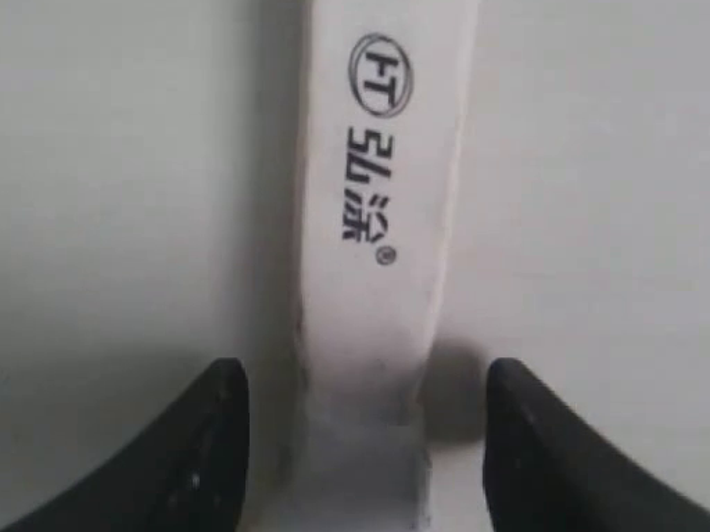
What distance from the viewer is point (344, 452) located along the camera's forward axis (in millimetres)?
120

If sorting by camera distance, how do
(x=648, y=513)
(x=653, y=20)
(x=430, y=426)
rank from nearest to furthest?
(x=648, y=513), (x=653, y=20), (x=430, y=426)

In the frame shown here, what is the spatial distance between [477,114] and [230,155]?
0.044 m

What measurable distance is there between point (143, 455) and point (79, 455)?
60 mm

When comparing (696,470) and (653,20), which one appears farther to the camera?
(696,470)

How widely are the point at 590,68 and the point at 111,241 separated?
8.9 centimetres

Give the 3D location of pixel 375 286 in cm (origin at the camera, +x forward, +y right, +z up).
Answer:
(11.1, 0.3, -0.3)

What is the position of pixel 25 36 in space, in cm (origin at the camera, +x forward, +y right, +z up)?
(11.6, -5.6, 3.9)

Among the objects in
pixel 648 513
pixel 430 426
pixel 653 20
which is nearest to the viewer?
pixel 648 513

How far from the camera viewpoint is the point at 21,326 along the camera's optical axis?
0.131 meters

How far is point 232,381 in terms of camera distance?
10.7 centimetres

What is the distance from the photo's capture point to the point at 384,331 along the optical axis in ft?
0.373

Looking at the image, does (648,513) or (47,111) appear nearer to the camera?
(648,513)

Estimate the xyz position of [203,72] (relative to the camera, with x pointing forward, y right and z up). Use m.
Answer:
(0.116, -0.026, 0.033)

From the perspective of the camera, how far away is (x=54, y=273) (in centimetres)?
12.8

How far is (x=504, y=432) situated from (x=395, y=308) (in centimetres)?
2.5

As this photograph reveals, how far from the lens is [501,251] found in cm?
12.2

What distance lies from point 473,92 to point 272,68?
35mm

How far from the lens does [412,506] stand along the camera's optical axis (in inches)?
4.80

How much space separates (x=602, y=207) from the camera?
4.69 inches

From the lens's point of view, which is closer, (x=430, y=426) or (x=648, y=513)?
(x=648, y=513)

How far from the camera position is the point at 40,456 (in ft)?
0.454

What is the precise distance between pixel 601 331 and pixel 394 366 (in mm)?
40
